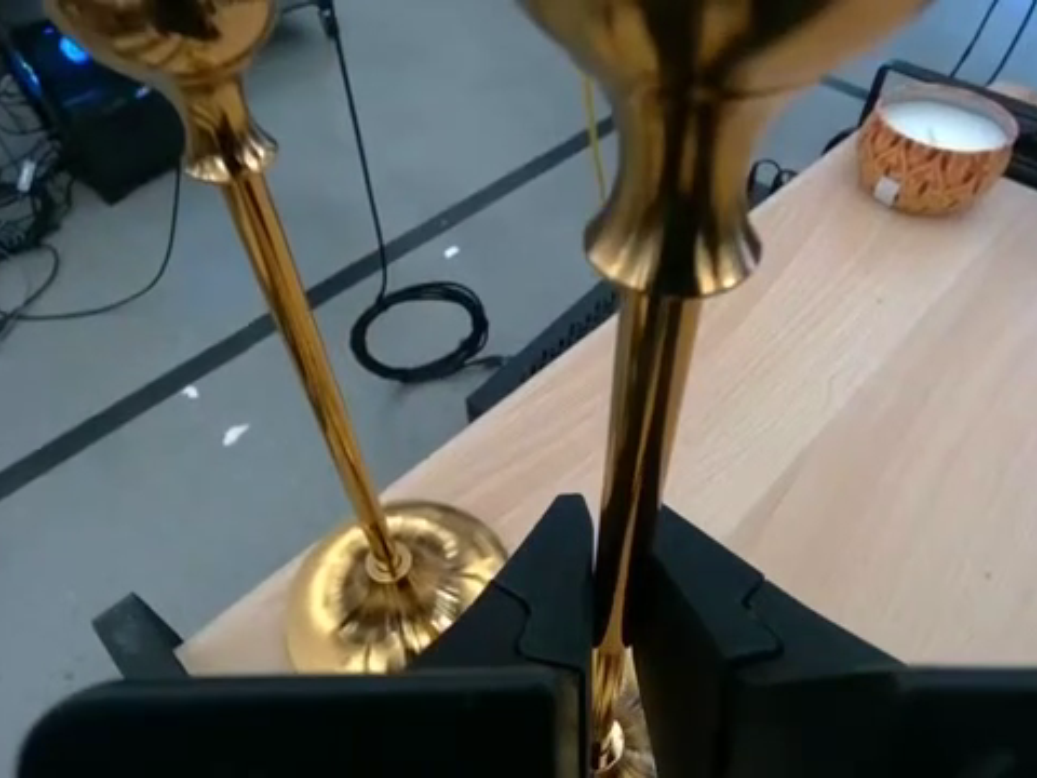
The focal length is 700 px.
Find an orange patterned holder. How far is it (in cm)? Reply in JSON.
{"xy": [936, 141], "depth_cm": 29.5}
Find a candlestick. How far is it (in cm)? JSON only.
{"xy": [398, 571], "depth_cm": 18.9}
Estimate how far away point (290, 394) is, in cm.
153.9
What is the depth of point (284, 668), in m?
0.189
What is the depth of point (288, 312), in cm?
11.7
